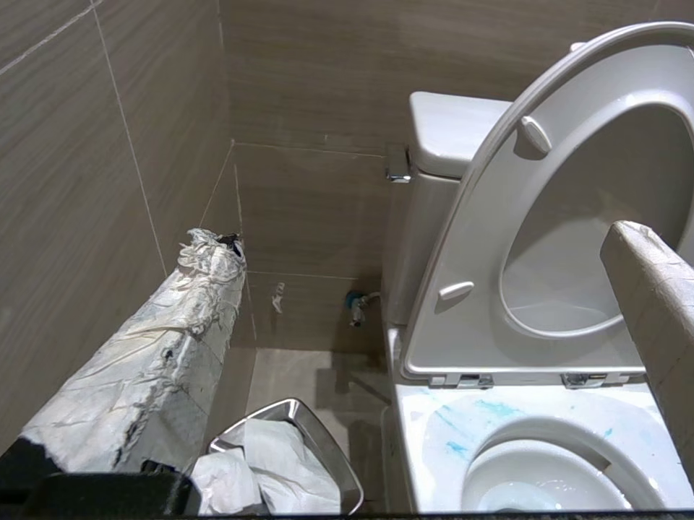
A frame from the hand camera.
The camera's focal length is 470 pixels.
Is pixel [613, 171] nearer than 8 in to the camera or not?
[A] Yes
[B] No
B
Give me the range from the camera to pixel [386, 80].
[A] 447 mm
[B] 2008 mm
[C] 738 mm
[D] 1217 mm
C
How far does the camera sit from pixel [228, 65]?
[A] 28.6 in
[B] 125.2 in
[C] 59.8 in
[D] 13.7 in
A
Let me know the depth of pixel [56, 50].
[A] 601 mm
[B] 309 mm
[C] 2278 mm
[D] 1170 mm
B
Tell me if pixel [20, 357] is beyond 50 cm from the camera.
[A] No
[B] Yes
A
